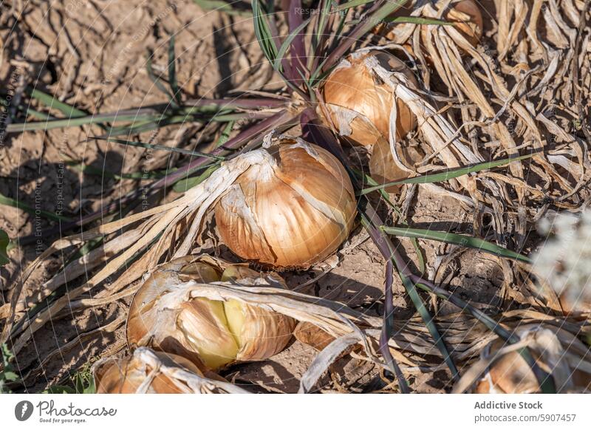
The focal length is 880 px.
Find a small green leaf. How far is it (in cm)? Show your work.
Position in the image: (456, 241)
Edges: (382, 226), (530, 260)
Span in the image = sqrt((530 - 382)^2 + (260 - 226)^2) = 152 px
Physical span: about 8.7 cm
Depth = focal length * physical span / span in the image = 880 * 8.7 / 152 = 50.4 cm
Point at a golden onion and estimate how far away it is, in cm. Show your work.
Position in the image: (204, 315)
Edges: (133, 301), (291, 333)
Span in the image = sqrt((291 - 133)^2 + (333 - 301)^2) = 161 px
Physical span: about 8.9 cm
Depth = focal length * physical span / span in the image = 880 * 8.9 / 161 = 48.6 cm
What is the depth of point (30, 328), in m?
0.544
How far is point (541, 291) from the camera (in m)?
0.495
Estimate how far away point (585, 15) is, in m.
0.623
